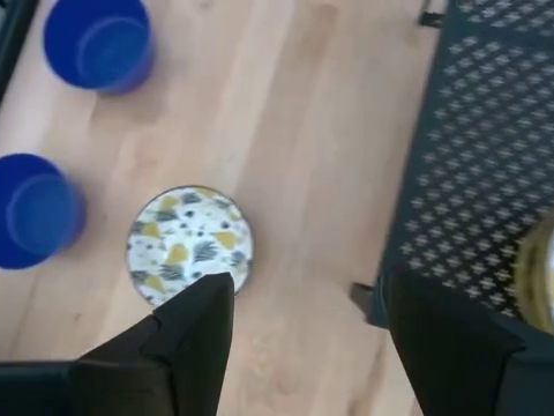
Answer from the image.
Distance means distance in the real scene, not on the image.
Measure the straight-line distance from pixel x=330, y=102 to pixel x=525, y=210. I'd say 22.8cm.
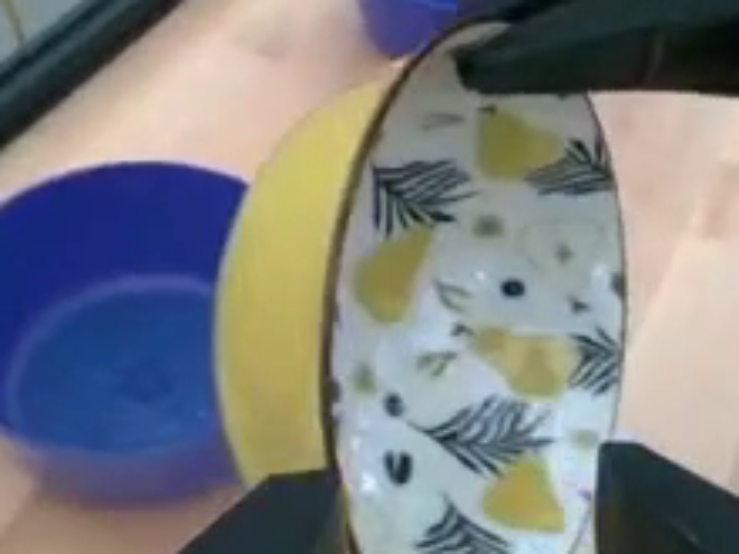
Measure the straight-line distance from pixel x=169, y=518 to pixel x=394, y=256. I'd say 13.9cm.
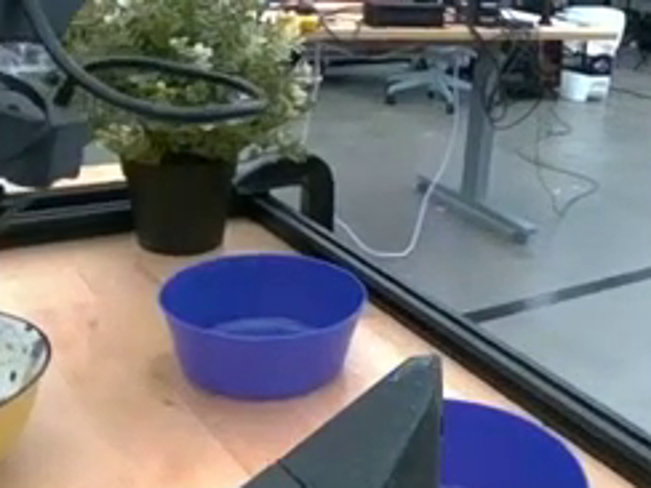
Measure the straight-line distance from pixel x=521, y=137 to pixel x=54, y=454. I'd say 427.5cm.
